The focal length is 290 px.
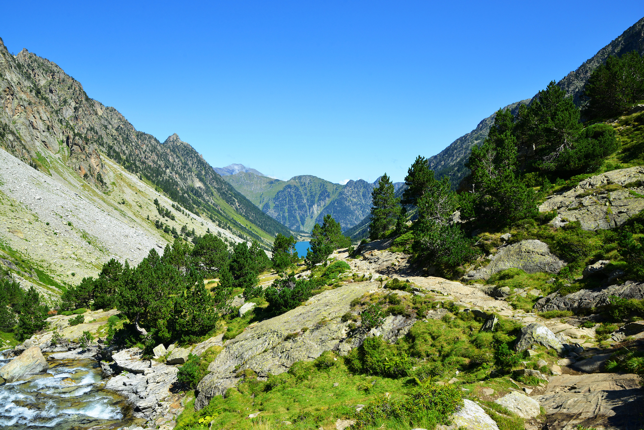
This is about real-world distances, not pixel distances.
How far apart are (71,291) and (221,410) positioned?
2565 inches

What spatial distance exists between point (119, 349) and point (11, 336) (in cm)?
2679

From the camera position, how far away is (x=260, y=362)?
27.5 m

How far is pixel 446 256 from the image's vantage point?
33.7 meters

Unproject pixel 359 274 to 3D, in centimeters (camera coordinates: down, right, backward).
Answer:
(911, 578, -4412)

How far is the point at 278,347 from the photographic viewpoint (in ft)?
92.8

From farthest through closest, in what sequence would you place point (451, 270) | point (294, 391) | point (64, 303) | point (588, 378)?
point (64, 303) > point (451, 270) > point (294, 391) > point (588, 378)

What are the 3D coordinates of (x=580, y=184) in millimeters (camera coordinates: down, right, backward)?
(-3706, 31011, -34406)

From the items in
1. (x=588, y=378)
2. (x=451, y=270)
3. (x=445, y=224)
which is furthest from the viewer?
(x=445, y=224)

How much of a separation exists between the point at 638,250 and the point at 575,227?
1186cm

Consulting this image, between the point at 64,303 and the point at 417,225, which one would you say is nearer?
the point at 417,225

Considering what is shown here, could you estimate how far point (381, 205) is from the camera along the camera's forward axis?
74.8 metres

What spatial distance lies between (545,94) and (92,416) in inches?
3235

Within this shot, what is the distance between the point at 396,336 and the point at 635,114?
186 feet

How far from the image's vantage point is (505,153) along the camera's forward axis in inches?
1822

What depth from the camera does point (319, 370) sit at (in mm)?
23656

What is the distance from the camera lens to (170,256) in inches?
2625

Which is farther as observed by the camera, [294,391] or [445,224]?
[445,224]

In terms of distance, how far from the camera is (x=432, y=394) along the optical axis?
13.1 meters

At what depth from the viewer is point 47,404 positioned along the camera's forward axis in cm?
3158

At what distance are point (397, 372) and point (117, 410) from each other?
2984 centimetres

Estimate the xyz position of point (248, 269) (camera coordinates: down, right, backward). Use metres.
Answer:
(11.10, -15.02, -58.88)

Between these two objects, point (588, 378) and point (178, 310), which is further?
point (178, 310)
